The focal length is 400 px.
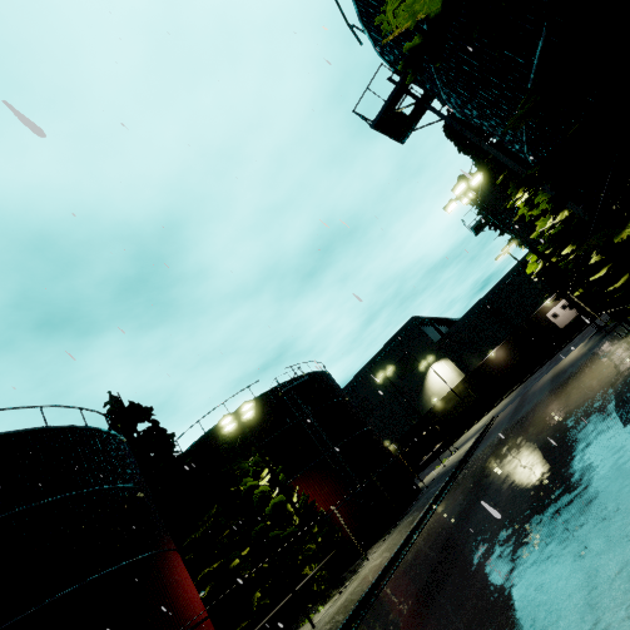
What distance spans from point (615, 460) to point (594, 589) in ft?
12.0

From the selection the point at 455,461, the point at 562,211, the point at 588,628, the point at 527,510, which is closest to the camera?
the point at 588,628

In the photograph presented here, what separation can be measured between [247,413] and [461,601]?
17664mm

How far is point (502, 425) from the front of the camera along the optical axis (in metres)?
28.5

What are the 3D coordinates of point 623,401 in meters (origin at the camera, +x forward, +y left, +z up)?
(10.49, -8.15, -2.24)

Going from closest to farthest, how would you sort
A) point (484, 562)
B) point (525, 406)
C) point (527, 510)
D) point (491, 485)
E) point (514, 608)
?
point (514, 608), point (484, 562), point (527, 510), point (491, 485), point (525, 406)

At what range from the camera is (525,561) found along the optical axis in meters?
7.18

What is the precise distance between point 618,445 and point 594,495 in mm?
1769

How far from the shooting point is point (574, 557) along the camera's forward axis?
5985mm

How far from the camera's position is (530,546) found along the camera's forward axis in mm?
7530

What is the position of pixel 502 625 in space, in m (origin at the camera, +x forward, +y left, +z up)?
(6.02, -2.70, -4.40)

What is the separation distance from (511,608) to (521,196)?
63.9ft

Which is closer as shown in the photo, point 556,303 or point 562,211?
point 562,211

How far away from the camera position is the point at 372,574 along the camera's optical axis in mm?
18301

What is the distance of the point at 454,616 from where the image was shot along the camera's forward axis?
25.0 ft

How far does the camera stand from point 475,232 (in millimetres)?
30198

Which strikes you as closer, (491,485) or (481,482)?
(491,485)

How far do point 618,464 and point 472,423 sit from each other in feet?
165

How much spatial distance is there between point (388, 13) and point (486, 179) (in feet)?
70.0

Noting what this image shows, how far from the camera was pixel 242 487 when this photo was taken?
24191 millimetres

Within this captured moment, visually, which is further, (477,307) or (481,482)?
(477,307)

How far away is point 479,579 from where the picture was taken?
817 centimetres

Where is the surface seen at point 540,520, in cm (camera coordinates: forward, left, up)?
(821, -453, -406)
